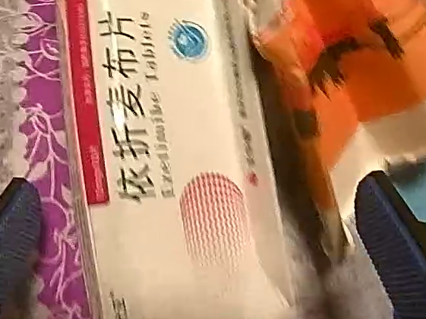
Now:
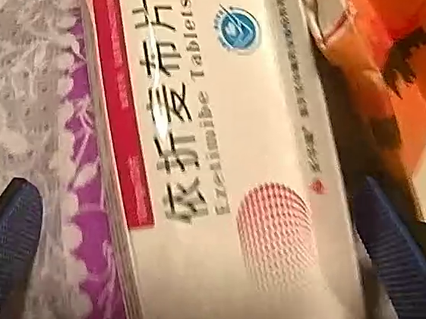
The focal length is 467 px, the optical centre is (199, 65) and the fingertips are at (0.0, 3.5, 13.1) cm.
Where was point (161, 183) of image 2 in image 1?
[116, 168]
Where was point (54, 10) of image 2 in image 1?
[9, 29]
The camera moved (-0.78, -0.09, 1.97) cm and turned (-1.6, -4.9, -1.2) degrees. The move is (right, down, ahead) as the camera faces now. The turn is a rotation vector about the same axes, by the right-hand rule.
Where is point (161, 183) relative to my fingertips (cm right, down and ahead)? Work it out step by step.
In image 1: (116, 168)
Lens distortion: too large to triangulate
Estimated depth ≈ 10.0 cm
Right of the camera = (x - centre x) × depth / focal length = (161 - 199) × 10.0 / 467 = -0.8 cm
Down from the camera = (y - centre y) × depth / focal length = (183 - 65) × 10.0 / 467 = 2.5 cm
Offset = (right, down, depth) - fingertips = (-0.8, 2.5, 10.0) - (0.0, 3.5, 13.1) = (-0.8, -1.0, -3.1) cm
Between the fingers? maybe
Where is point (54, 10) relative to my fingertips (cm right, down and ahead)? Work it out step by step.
In image 1: (9, 29)
Lens distortion: too large to triangulate
Estimated depth ≈ 15.6 cm
Right of the camera ≈ -5.0 cm
Down from the camera ≈ -1.9 cm
Offset = (right, down, depth) - fingertips = (-5.0, -1.9, 15.6) - (0.0, 3.5, 13.1) = (-5.0, -5.4, 2.5) cm
Between the fingers? no
